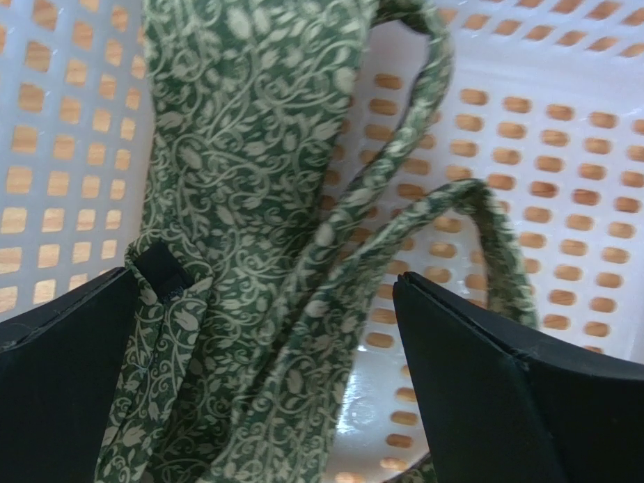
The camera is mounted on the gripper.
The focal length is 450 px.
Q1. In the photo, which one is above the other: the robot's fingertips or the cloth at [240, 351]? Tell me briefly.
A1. In the photo, the robot's fingertips are above the cloth at [240, 351].

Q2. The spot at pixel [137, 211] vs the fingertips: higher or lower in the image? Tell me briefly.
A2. The spot at pixel [137, 211] is higher in the image.

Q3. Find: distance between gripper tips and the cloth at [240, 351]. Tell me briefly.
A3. The Euclidean distance from the gripper fingertips to the cloth at [240, 351] is 2.4 cm.

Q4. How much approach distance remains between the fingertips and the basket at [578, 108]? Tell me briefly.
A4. The along-axis distance from the fingertips to the basket at [578, 108] works out to 5.8 cm.

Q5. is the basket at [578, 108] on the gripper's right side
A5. yes

